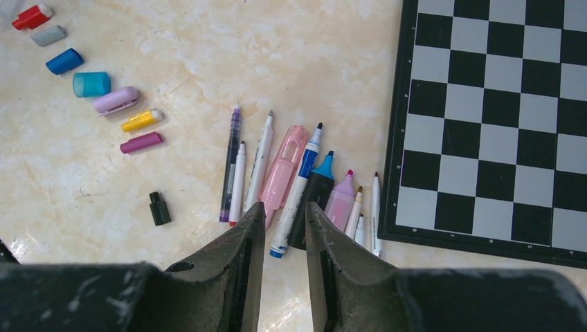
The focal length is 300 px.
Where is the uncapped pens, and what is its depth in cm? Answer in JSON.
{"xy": [284, 170], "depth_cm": 29.4}
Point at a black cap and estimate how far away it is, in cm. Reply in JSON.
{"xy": [159, 208], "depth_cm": 29.4}
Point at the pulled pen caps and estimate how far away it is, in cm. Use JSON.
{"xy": [91, 84], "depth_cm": 30.8}
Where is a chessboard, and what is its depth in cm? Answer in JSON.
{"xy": [498, 117], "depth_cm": 28.7}
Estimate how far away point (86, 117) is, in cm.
31.8
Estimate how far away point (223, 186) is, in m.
0.30
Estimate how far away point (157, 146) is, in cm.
31.3
